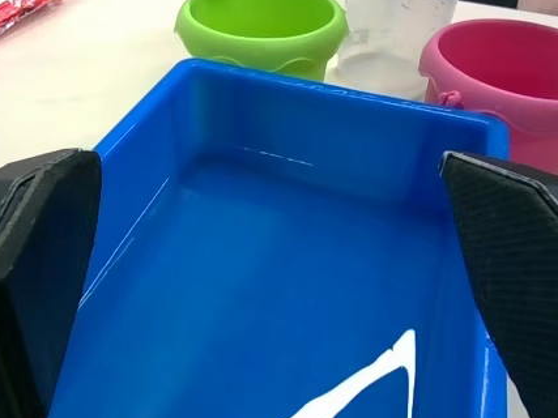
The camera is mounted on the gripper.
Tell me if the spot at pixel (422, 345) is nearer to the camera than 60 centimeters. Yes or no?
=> Yes
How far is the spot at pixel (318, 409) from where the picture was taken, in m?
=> 0.223 meters
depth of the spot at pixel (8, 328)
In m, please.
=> 0.058 meters
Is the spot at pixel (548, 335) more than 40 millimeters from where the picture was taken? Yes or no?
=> Yes
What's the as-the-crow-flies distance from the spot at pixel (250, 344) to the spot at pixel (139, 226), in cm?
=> 10.0 centimeters
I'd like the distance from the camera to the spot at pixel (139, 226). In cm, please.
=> 29.5 centimeters
